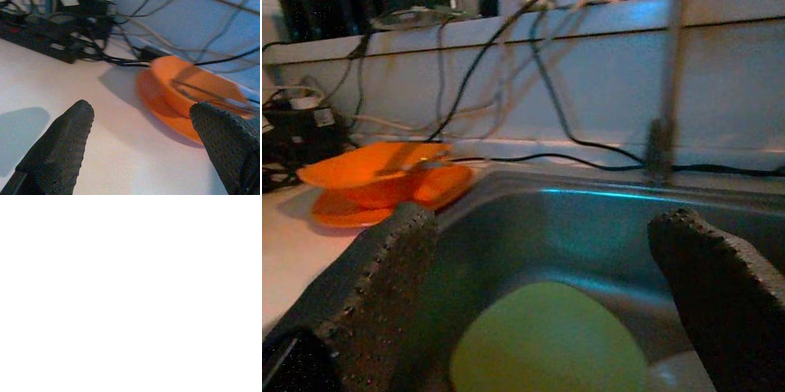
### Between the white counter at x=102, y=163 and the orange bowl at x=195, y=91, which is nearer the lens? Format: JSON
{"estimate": "white counter"}

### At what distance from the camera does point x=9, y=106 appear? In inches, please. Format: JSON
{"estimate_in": 8.5}

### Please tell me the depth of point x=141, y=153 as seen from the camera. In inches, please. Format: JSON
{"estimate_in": 8.4}

